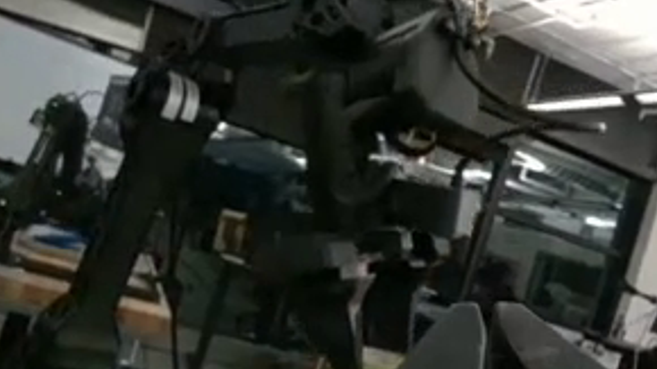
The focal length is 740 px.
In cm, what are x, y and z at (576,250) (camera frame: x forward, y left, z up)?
(465.5, -162.5, -42.7)

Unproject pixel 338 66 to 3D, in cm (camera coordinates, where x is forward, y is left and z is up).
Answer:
(49.8, -0.9, 7.8)

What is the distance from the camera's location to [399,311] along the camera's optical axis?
0.517 m

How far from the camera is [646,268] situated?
14.330ft

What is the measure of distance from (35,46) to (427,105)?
14.649 feet

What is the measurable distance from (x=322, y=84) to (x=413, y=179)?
0.283 feet

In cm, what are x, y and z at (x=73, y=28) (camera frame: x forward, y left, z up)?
(461.7, 146.3, 90.9)

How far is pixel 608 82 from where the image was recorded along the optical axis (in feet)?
14.765

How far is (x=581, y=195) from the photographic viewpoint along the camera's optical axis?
185.76 inches

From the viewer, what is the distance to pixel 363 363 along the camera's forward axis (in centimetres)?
46.4

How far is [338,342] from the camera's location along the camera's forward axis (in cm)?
46.2

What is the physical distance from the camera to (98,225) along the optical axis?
725mm

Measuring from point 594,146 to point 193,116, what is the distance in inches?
176.58

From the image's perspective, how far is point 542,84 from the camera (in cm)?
469.8

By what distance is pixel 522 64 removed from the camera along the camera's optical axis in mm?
4714
